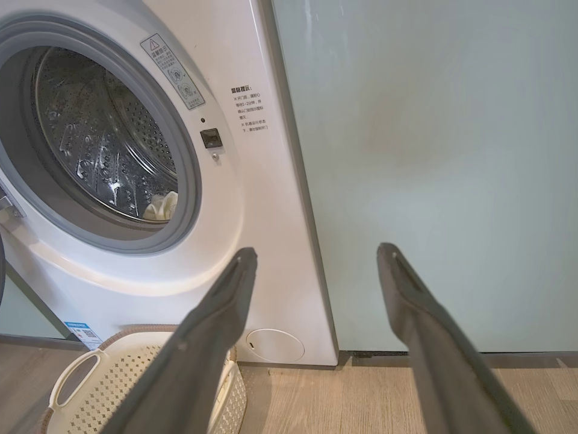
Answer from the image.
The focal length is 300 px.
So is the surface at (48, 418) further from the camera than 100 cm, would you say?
no
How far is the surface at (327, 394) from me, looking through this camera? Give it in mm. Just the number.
549
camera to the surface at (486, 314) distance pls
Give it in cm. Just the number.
41.5
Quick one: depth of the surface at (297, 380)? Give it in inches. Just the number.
23.2
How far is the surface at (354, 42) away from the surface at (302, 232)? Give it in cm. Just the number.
23.1
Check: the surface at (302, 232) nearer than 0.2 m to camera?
no
